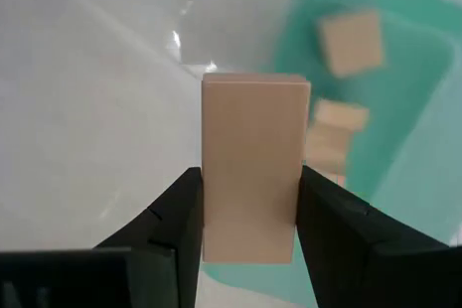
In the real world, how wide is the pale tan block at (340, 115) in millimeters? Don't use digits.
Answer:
fifteen millimetres
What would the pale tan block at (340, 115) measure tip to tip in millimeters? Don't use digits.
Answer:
thirty-three millimetres
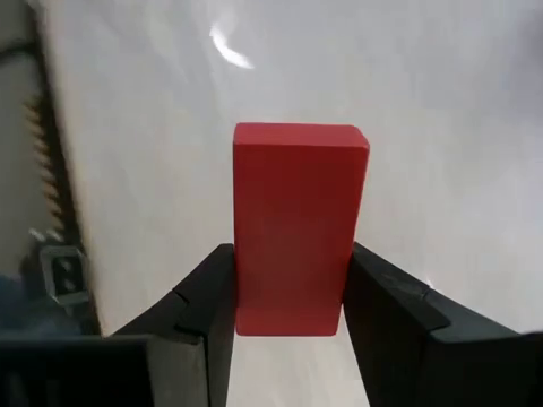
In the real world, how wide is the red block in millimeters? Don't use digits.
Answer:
twenty-nine millimetres
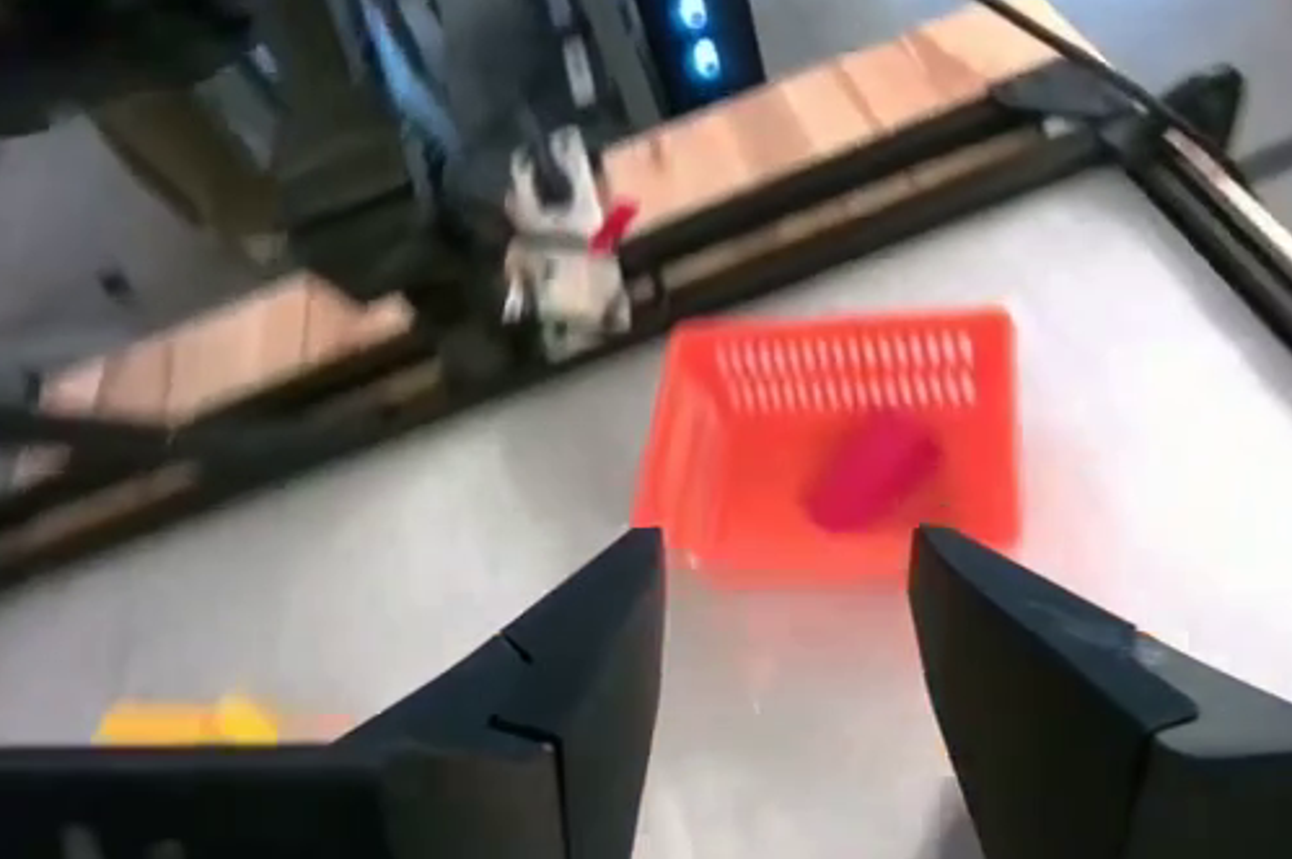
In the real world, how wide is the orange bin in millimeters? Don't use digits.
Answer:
one hundred fifty-one millimetres
